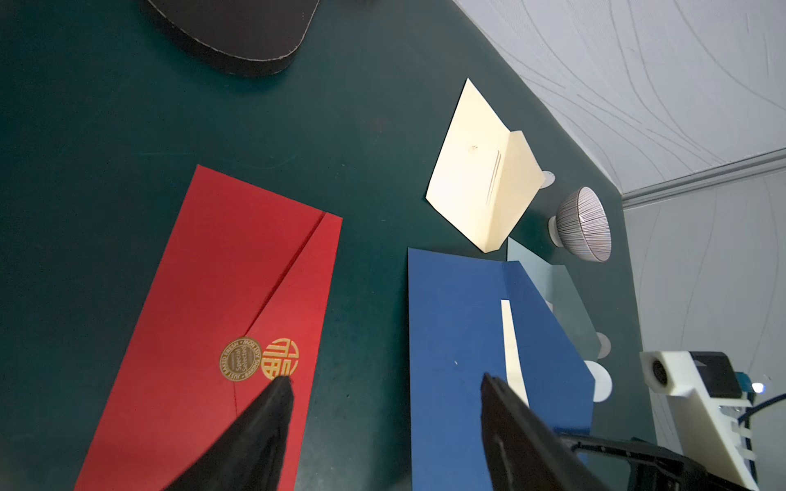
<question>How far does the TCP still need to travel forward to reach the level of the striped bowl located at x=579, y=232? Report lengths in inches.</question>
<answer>11.4 inches.</answer>
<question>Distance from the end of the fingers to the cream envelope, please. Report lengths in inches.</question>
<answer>13.5 inches.</answer>
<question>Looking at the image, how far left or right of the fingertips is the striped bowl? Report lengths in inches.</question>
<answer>Right: 10.7 inches.</answer>
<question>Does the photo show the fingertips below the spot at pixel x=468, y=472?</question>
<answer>No.</answer>
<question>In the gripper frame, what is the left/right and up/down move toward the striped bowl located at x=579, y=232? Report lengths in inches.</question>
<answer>Right: 10.7 inches, then down: 3.3 inches.</answer>
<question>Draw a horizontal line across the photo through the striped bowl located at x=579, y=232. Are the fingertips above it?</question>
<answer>No.</answer>
